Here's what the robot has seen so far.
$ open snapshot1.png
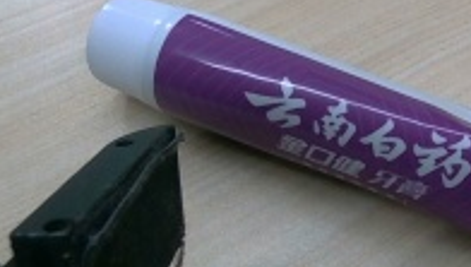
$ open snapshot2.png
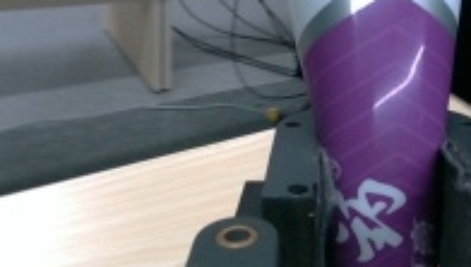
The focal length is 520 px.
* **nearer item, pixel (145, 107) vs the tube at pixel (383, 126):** tube at pixel (383, 126)
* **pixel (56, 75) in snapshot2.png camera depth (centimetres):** 190.6
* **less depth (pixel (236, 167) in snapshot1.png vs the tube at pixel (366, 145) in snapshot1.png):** tube at pixel (366, 145) in snapshot1.png
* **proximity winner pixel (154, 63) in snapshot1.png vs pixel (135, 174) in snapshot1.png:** pixel (135, 174) in snapshot1.png
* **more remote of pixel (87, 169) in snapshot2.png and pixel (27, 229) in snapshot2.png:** pixel (87, 169) in snapshot2.png
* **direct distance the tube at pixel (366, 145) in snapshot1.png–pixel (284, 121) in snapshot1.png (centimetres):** 2.1
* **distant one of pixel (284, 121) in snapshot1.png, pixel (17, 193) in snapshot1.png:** pixel (17, 193) in snapshot1.png
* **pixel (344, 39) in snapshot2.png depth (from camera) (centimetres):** 8.5
